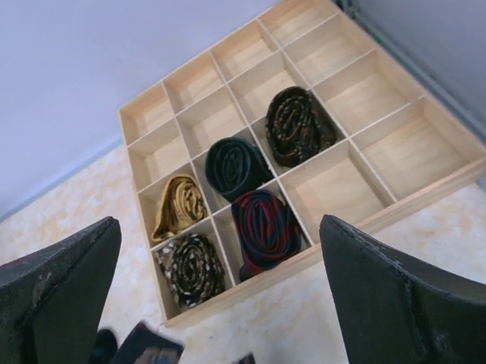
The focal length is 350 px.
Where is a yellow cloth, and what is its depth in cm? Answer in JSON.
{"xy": [182, 210], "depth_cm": 50.8}
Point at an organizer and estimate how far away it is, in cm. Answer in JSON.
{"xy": [406, 156], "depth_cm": 45.8}
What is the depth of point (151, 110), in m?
0.706
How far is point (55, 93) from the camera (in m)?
0.633
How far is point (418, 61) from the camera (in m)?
0.533
